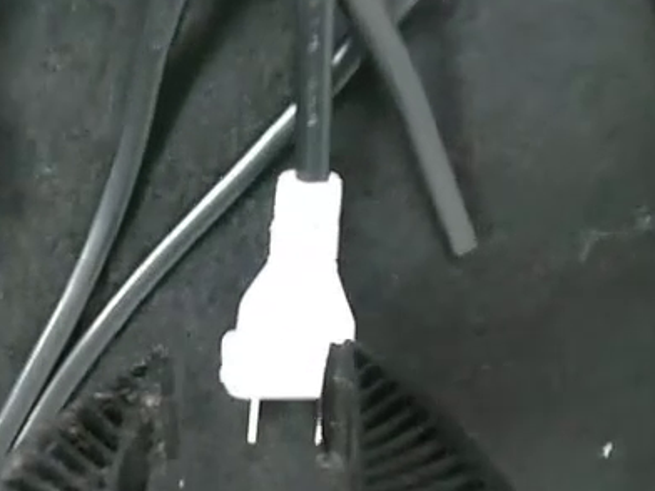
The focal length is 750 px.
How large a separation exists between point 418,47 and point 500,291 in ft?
0.146

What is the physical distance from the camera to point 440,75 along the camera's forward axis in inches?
4.74

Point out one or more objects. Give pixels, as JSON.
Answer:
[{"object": "plug", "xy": [286, 323]}]

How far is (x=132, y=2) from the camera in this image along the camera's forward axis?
113 millimetres

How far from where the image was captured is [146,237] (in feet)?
0.411

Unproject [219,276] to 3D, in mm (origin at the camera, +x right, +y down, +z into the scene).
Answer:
(-19, 5, 129)

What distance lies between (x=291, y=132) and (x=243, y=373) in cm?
4.0

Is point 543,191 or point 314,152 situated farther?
point 543,191

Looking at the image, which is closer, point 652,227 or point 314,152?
point 314,152

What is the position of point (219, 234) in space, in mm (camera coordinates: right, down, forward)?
(-18, -2, 126)

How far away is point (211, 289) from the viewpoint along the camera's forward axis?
0.425 feet

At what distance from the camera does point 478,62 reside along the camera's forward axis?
4.74 inches

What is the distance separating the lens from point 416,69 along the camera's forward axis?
0.120 meters

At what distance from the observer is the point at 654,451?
149 millimetres

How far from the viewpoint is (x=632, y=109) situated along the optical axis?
4.92 inches

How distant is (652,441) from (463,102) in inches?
3.03
